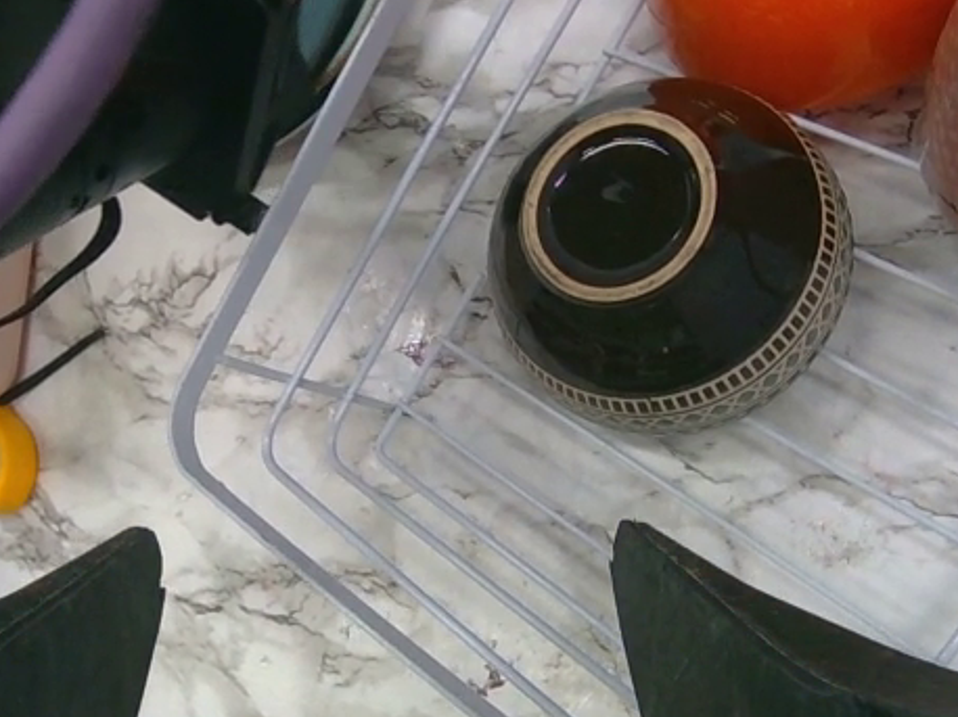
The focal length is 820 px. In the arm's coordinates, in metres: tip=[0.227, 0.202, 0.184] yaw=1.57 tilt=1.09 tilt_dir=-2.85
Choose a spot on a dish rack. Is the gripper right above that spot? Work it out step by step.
Dish rack: pixel (898, 498)
Spot straight below the gripper: (628, 548)
Error right in the image ≈ 0.087 m
Error up in the image ≈ 0.014 m
Image right, in the arm's axes = (cos(yaw), sin(yaw)) = (cos(1.57), sin(1.57)) = (0.001, 1.000)
Image up, in the arm's axes = (-sin(yaw), cos(yaw)) = (-1.000, 0.001)
Move = error right × image right + error up × image up = 0.087 × (0.001, 1.000) + 0.014 × (-1.000, 0.001) = (-0.014, 0.087) m
Goal = tip + move = (0.227, 0.202) + (-0.014, 0.087) = (0.213, 0.289) m
Distance to move = √((-0.014)² + 0.087²) = 0.088 m
Lined up (within 0.02 m)? 0.088 ≥ 0.02, so no
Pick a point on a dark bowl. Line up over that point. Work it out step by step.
Dark bowl: pixel (674, 233)
Spot straight below the gripper: (628, 548)
Error right in the image ≈ 0.040 m
Error up in the image ≈ 0.079 m
Image right, in the arm's axes = (cos(yaw), sin(yaw)) = (cos(1.57), sin(1.57)) = (0.001, 1.000)
Image up, in the arm's axes = (-sin(yaw), cos(yaw)) = (-1.000, 0.001)
Move = error right × image right + error up × image up = 0.040 × (0.001, 1.000) + 0.079 × (-1.000, 0.001) = (-0.079, 0.040) m
Goal = tip + move = (0.227, 0.202) + (-0.079, 0.040) = (0.148, 0.242) m
Distance to move = √((-0.079)² + 0.040²) = 0.089 m
Lined up already (within 0.02 m)? 0.089 ≥ 0.02, so no
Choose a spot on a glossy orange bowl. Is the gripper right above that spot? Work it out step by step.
Glossy orange bowl: pixel (818, 17)
Spot straight below the gripper: (628, 548)
Error right in the image ≈ 0.077 m
Error up in the image ≈ 0.143 m
Image right, in the arm's axes = (cos(yaw), sin(yaw)) = (cos(1.57), sin(1.57)) = (0.001, 1.000)
Image up, in the arm's axes = (-sin(yaw), cos(yaw)) = (-1.000, 0.001)
Move = error right × image right + error up × image up = 0.077 × (0.001, 1.000) + 0.143 × (-1.000, 0.001) = (-0.143, 0.077) m
Goal = tip + move = (0.227, 0.202) + (-0.143, 0.077) = (0.084, 0.279) m
Distance to move = √((-0.143)² + 0.077²) = 0.162 m
Lined up (within 0.02 m)? 0.162 ≥ 0.02, so no
